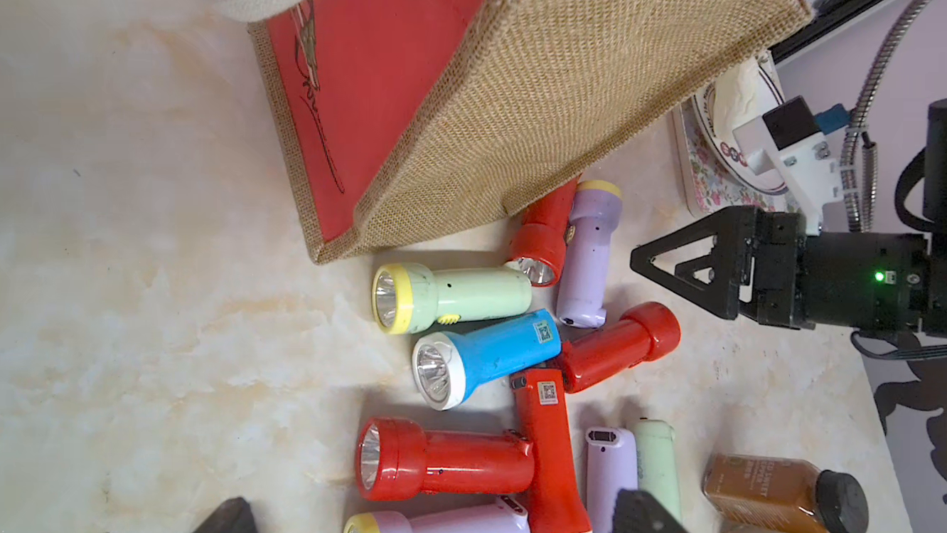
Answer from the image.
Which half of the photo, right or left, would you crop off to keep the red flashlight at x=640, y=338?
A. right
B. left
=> B
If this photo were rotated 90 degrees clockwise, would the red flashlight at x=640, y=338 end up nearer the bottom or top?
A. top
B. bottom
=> B
